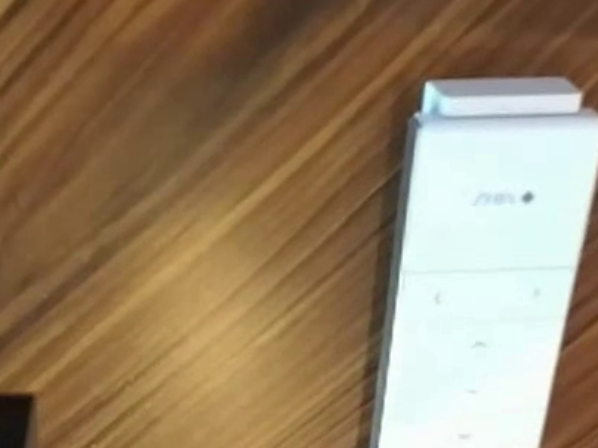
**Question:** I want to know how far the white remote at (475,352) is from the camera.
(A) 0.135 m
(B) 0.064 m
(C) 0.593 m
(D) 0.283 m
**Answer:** (D)

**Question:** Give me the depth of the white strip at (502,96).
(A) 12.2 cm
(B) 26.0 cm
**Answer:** (B)

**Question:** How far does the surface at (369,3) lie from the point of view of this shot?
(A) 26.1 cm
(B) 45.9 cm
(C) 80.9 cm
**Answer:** (A)

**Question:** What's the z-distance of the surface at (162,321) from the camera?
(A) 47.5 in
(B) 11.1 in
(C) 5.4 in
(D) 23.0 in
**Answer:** (B)

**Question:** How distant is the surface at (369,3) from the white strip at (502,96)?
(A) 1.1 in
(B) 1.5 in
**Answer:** (B)

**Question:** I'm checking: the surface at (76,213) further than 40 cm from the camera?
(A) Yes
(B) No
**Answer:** (B)

